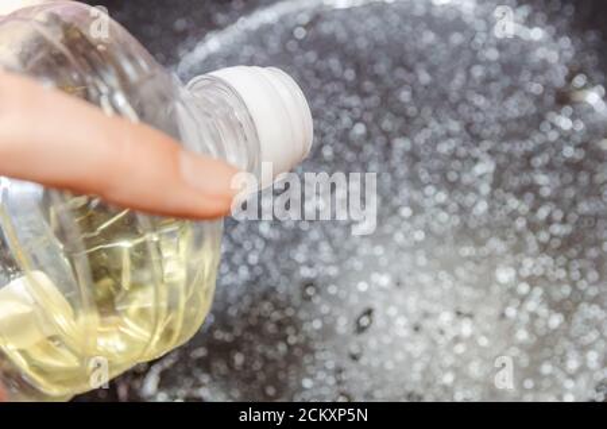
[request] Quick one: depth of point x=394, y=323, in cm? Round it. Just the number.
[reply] 40
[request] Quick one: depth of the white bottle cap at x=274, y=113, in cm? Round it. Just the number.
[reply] 30
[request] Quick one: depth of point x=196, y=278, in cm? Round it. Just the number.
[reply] 31
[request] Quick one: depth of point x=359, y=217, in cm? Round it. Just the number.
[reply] 41
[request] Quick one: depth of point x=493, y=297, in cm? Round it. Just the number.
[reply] 40
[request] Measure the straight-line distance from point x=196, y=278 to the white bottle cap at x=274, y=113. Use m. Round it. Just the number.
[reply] 0.05
